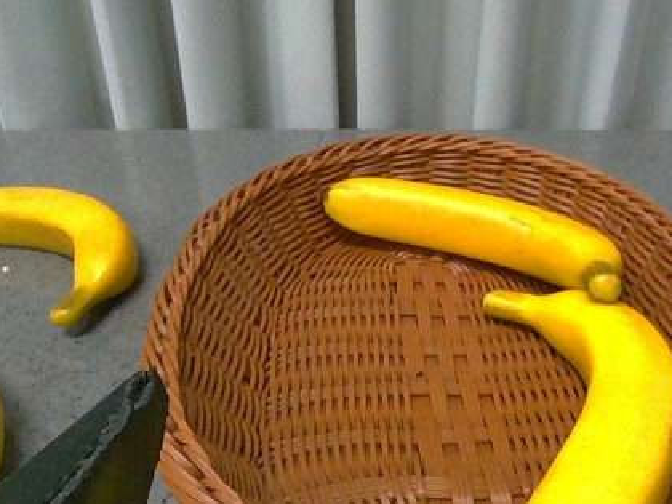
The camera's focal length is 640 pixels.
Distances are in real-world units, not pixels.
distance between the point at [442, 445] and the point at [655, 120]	52.2 centimeters.
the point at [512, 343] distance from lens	33.7 centimeters.
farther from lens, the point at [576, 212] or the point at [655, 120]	The point at [655, 120].
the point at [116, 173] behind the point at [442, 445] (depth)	27.5 centimeters.
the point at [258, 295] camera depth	35.4 centimeters.
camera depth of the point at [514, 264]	36.7 centimeters.
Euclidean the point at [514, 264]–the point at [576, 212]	5.7 centimeters.
